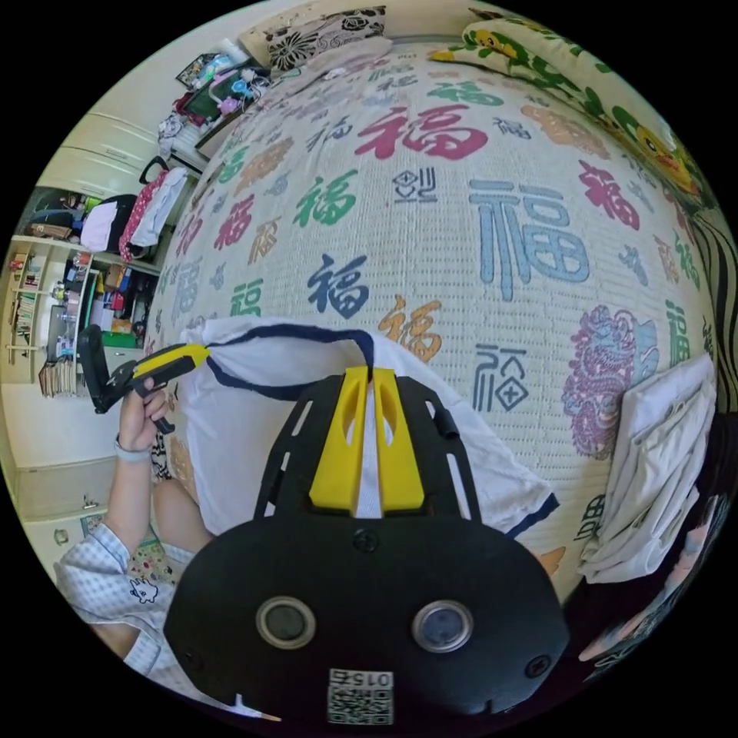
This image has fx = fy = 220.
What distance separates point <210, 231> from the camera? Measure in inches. 15.3in
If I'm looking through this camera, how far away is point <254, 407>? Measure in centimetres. 29.4cm
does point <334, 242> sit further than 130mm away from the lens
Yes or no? yes
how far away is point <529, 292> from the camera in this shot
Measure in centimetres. 17.3cm
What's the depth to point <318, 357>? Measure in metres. 0.253m
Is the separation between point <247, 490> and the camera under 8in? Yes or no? no
